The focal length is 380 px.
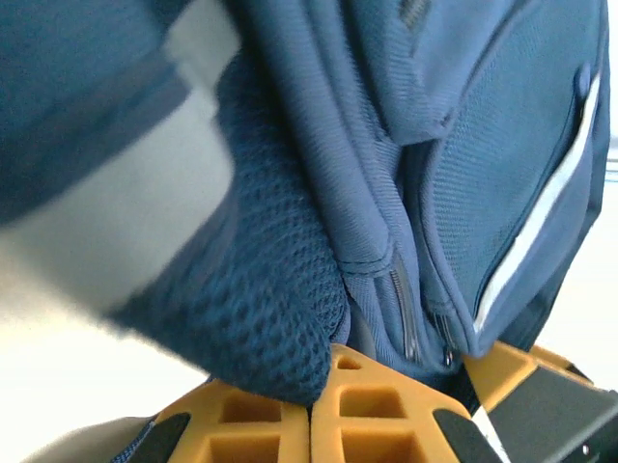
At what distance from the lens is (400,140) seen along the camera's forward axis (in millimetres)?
101

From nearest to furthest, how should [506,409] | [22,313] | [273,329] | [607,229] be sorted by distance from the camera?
[273,329]
[22,313]
[506,409]
[607,229]

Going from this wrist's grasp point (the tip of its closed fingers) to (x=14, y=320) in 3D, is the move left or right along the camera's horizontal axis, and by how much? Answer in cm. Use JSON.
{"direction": "left", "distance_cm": 7.4}

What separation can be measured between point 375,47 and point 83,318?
0.342ft

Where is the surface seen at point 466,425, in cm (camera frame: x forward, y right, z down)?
(5.9, 2.5, 3.1)

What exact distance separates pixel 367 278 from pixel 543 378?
0.138 meters

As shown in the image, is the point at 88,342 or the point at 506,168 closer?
the point at 88,342

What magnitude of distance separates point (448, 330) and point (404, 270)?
0.061 metres

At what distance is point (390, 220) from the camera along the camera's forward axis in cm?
10.8

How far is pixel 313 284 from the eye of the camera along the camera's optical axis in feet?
0.298

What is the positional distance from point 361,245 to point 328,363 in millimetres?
34

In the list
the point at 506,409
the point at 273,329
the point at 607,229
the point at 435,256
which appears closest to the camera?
the point at 273,329

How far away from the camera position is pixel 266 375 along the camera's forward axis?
62mm

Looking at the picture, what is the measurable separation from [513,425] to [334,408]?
0.536ft

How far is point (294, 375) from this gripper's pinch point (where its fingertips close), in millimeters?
31

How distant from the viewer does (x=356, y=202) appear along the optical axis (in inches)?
3.57

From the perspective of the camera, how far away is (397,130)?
0.098m

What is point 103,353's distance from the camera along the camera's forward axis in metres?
0.111

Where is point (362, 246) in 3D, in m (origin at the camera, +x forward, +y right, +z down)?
(0.098, 0.015, 0.005)

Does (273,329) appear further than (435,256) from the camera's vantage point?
No

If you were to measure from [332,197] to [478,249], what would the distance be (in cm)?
10.6

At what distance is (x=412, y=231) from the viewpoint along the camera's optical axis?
12.6cm

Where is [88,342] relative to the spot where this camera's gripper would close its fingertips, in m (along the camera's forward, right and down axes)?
(0.014, -0.063, -0.001)

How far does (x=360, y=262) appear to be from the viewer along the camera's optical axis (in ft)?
0.334

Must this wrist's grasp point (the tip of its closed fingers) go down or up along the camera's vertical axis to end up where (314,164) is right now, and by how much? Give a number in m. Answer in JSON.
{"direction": "up", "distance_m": 0.049}

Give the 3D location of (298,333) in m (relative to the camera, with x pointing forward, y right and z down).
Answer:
(0.066, -0.001, 0.018)
